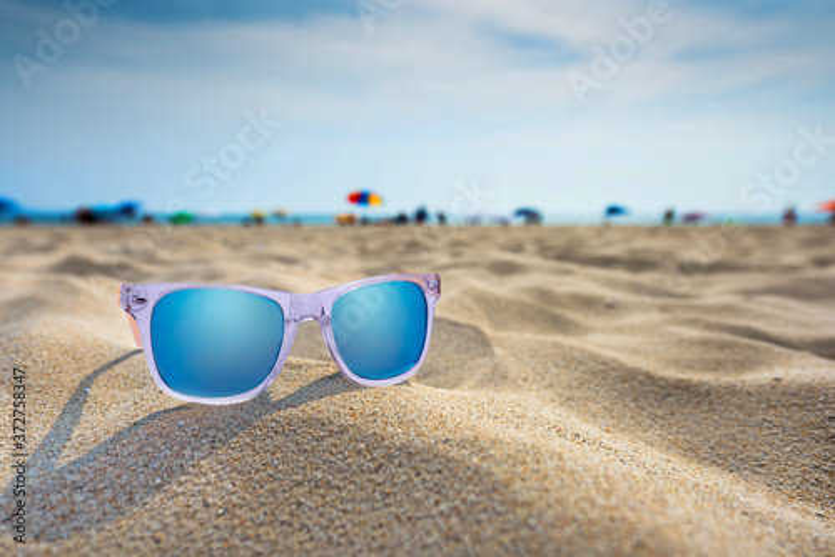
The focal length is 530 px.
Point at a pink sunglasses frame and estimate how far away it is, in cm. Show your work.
Position in the image: (293, 317)
Edges: (132, 327), (433, 317)
Size in pixels = sqrt((433 - 132)**2 + (327 - 317)**2) = 301 px
Real size ~ 13.0 cm
Depth = focal length * real size / size in pixels = 530 * 13.0 / 301 = 22.9 cm
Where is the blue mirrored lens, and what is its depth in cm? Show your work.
Position in the image: (216, 341)
Edges: (152, 344), (283, 337)
Size in pixels = sqrt((283 - 152)**2 + (344 - 337)**2) = 131 px
Real size ~ 5.5 cm
Depth = focal length * real size / size in pixels = 530 * 5.5 / 131 = 22.3 cm
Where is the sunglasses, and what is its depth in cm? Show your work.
Position in the image: (268, 324)
Edges: (134, 337), (431, 324)
Size in pixels = sqrt((431 - 134)**2 + (337 - 324)**2) = 297 px
Real size ~ 12.8 cm
Depth = focal length * real size / size in pixels = 530 * 12.8 / 297 = 22.8 cm
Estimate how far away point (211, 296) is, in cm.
22.6
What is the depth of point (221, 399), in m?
0.22
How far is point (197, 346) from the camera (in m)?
0.23
